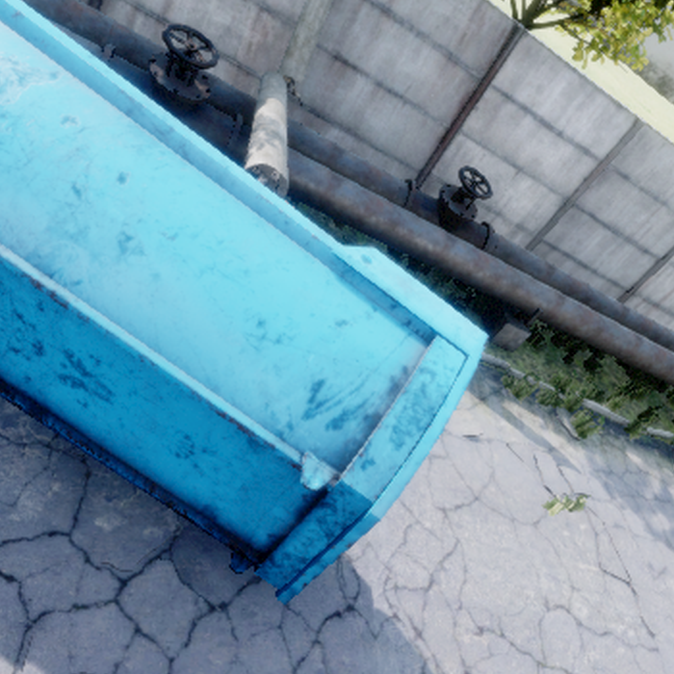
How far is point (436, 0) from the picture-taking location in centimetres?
1030

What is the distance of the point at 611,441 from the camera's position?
10627mm

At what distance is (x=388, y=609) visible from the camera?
19.4 ft

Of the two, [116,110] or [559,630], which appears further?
[559,630]

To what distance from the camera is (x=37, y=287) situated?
411cm

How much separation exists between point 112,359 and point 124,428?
2.16 ft

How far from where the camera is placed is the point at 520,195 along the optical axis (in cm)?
1240

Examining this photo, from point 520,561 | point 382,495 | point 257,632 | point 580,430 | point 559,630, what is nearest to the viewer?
point 382,495

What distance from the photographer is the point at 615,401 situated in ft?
37.4

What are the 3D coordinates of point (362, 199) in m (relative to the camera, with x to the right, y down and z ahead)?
(0.42, -1.90, 9.18)

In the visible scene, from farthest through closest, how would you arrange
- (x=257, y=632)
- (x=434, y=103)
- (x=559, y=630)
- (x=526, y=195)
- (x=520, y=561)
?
(x=526, y=195)
(x=434, y=103)
(x=520, y=561)
(x=559, y=630)
(x=257, y=632)

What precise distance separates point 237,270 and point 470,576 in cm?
463

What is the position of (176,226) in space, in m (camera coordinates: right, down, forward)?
(-1.01, -0.68, 4.23)

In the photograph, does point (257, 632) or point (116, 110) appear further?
point (257, 632)

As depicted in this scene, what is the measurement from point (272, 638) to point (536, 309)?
725 centimetres

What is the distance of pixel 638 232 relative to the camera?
1297cm

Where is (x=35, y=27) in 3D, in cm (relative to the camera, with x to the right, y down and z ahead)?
(-193, -197, 457)

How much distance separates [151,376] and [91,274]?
725 mm

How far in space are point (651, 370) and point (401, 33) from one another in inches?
293

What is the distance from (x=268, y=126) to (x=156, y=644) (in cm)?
601

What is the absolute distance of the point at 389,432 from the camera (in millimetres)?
3953

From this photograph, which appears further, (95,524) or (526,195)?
(526,195)

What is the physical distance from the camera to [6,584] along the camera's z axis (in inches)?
180
